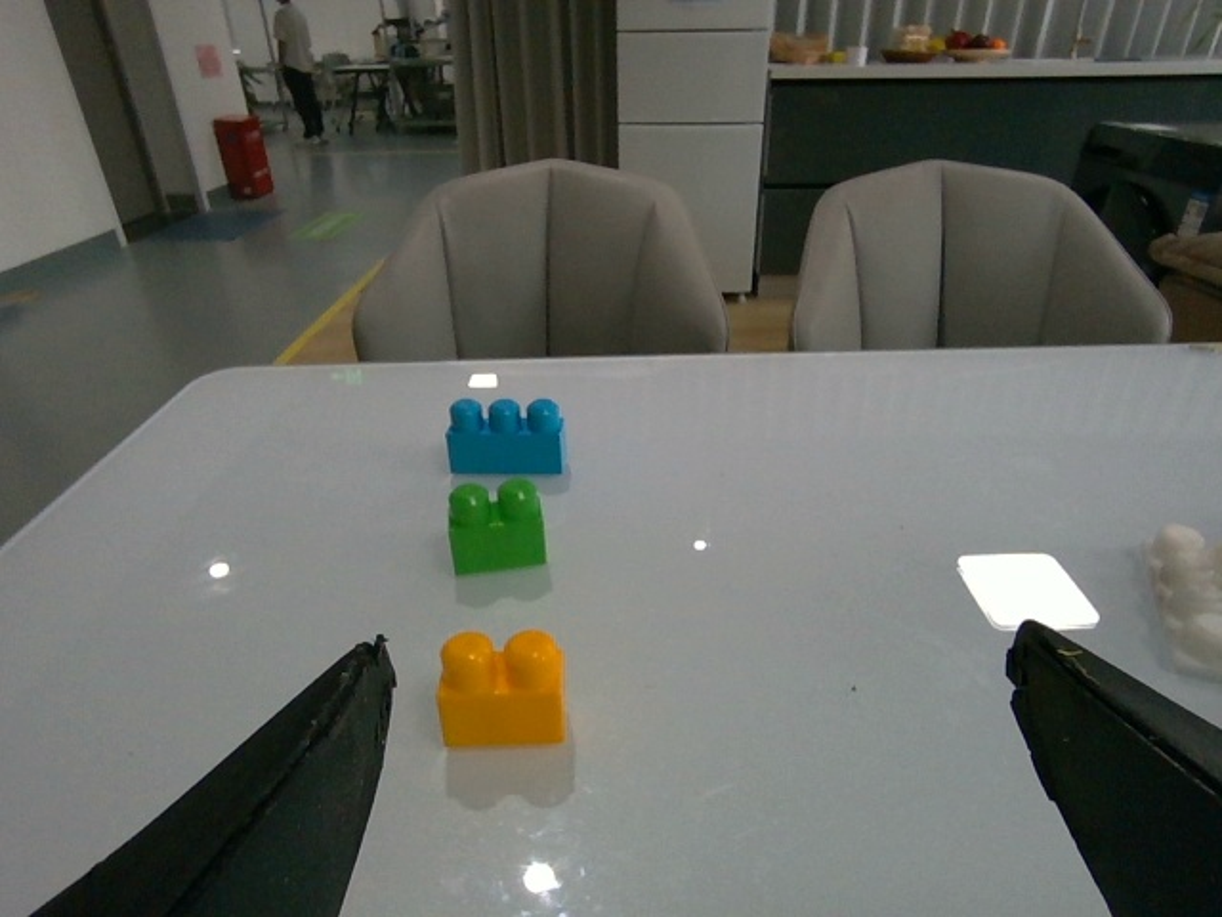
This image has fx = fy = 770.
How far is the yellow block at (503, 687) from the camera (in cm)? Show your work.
Real size ≈ 6.3 cm
Edges: (437, 690), (563, 686)
Apparent size = √((563 - 437)² + (690 - 686)²) = 126 px
Depth = focal length × real size / apparent size = 770 × 6.3 / 126 = 38.5 cm
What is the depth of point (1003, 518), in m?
0.574
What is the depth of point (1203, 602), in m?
0.481
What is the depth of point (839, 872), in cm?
34.0
